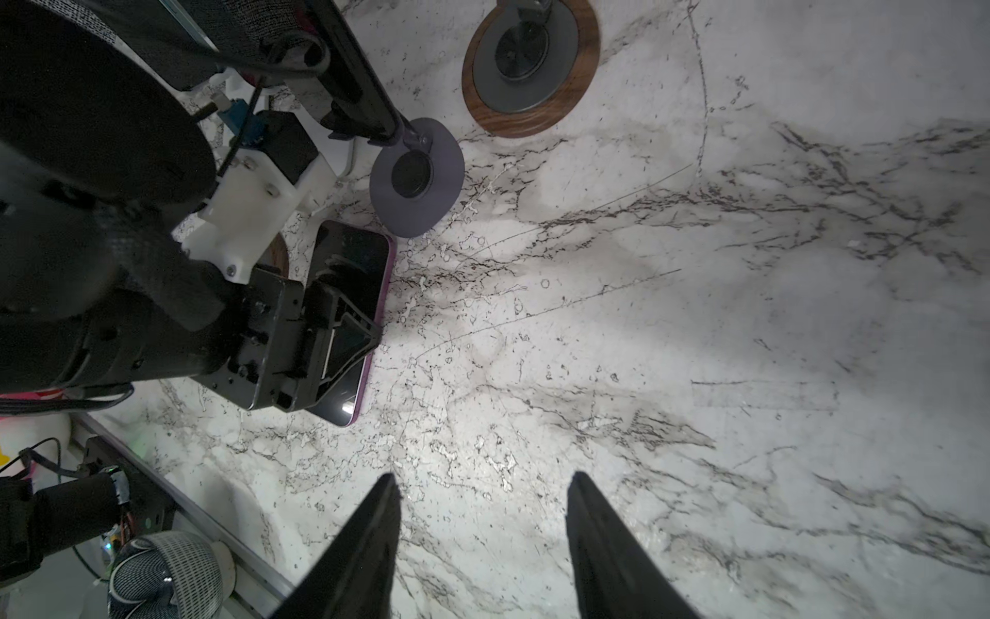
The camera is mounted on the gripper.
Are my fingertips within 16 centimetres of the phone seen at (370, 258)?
no

